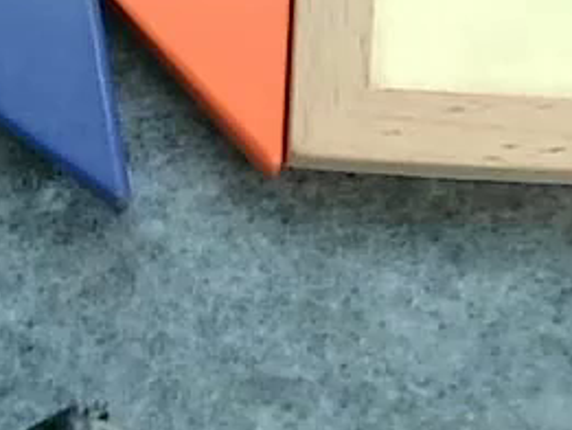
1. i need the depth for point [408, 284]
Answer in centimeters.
13.6 cm
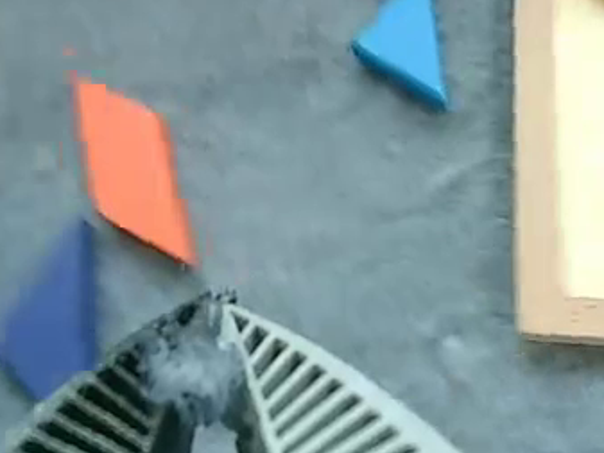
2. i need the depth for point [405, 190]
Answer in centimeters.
22.5 cm
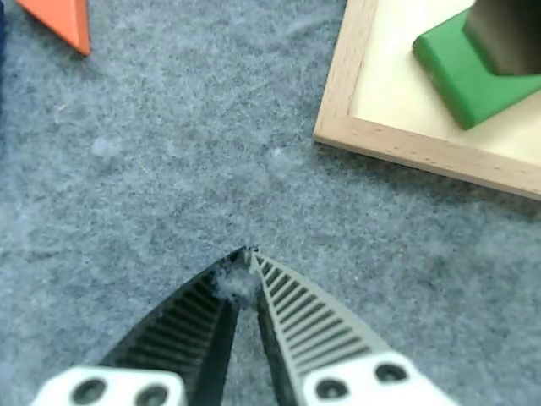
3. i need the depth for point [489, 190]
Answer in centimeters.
13.1 cm
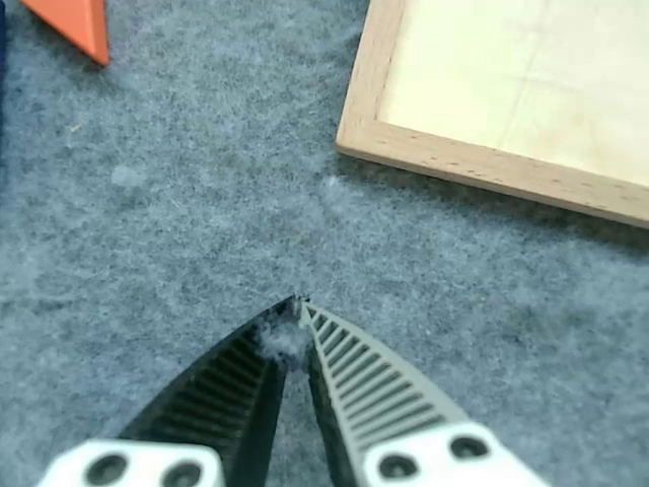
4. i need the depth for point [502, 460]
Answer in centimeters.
7.1 cm
